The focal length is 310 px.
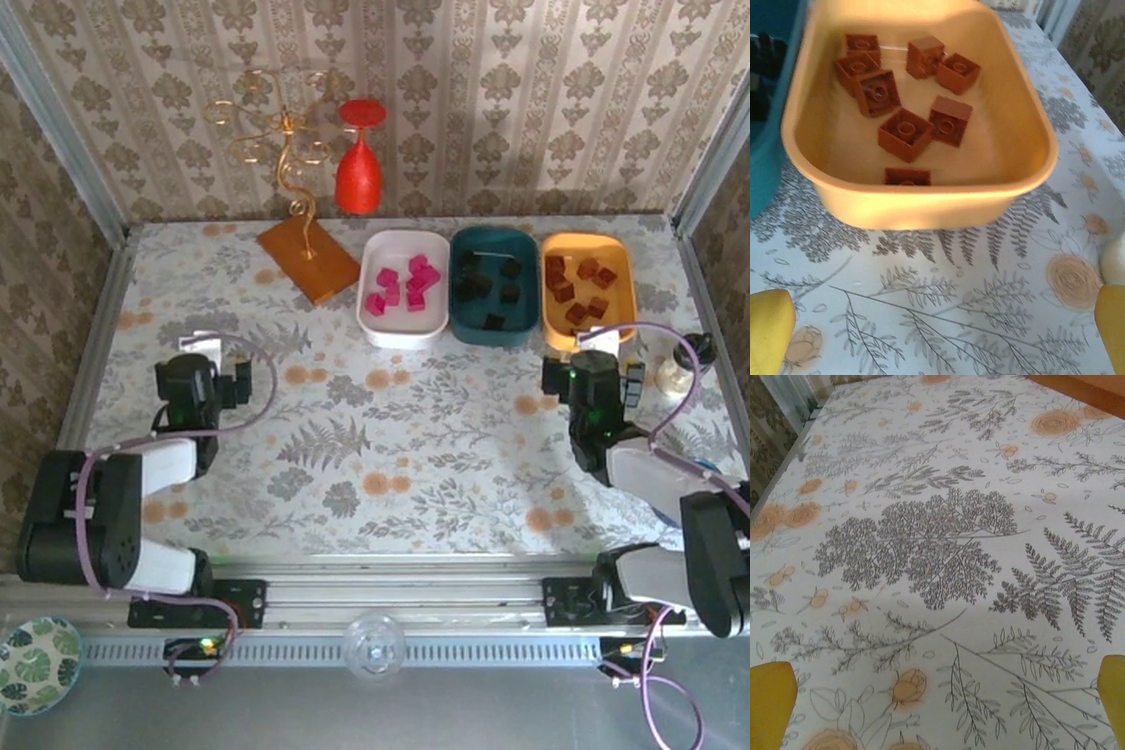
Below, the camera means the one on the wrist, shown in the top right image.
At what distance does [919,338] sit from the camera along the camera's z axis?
6.82 inches

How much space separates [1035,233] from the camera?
227 millimetres

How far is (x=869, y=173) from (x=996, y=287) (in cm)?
12.2

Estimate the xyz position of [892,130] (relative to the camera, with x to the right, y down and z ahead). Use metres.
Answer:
(-0.035, -0.045, 0.240)

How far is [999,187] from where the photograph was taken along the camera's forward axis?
0.164m

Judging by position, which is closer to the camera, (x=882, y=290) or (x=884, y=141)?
(x=882, y=290)

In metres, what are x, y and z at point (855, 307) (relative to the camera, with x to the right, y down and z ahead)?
(-0.048, 0.070, 0.178)

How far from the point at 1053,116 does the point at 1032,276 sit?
182mm

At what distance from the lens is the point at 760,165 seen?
164 millimetres

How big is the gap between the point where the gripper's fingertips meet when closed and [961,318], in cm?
10.1

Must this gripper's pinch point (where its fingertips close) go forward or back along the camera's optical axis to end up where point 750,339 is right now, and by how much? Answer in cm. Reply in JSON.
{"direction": "back", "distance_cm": 1.9}

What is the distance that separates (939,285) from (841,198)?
0.082 meters

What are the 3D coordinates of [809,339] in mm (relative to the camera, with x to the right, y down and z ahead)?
(-69, 82, 165)

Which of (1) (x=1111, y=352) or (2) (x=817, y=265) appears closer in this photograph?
(1) (x=1111, y=352)

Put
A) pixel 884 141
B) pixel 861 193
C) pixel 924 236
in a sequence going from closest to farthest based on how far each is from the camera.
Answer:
pixel 861 193
pixel 924 236
pixel 884 141

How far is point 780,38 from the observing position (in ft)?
0.985

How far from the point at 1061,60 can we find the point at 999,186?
306mm

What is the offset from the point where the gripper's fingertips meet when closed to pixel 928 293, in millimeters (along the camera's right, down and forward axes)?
(-8, 30, 96)

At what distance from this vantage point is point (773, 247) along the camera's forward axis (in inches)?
7.52

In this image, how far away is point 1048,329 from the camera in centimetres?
18.7

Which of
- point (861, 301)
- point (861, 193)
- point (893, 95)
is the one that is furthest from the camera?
point (893, 95)

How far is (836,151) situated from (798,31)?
8.8 cm

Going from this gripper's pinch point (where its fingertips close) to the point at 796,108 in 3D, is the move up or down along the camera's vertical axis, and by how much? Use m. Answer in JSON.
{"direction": "up", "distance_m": 0.081}

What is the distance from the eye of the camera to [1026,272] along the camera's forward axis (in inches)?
8.17

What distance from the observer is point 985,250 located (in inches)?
8.37

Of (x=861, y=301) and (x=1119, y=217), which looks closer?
(x=861, y=301)

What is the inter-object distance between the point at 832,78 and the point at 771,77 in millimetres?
55
